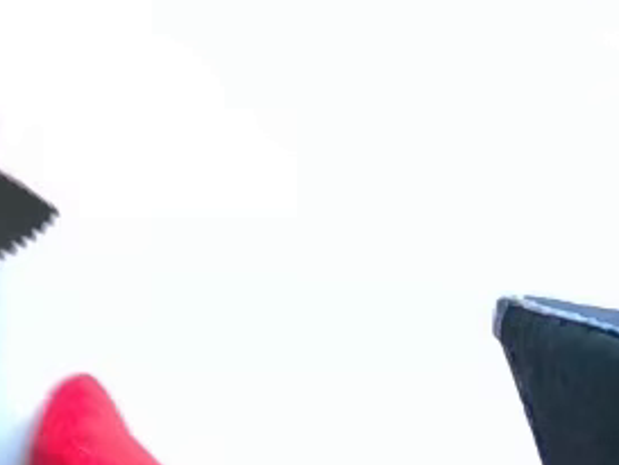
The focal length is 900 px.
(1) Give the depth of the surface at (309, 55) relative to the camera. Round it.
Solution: 9 inches
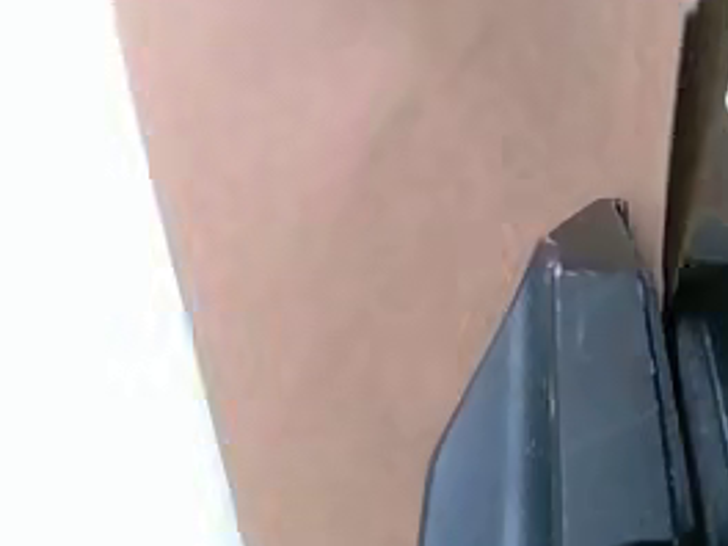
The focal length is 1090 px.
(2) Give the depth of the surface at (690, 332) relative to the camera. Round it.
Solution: 3 inches
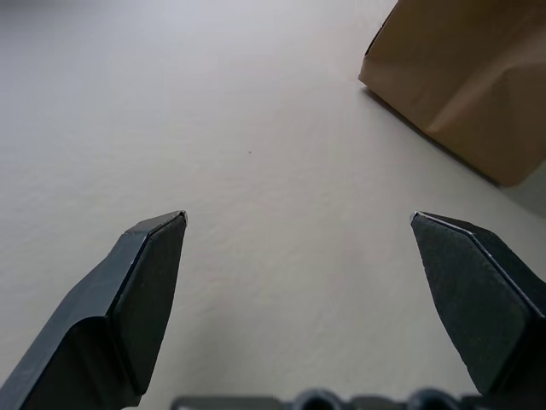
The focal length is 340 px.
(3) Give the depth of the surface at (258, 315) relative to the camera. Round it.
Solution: 5 inches
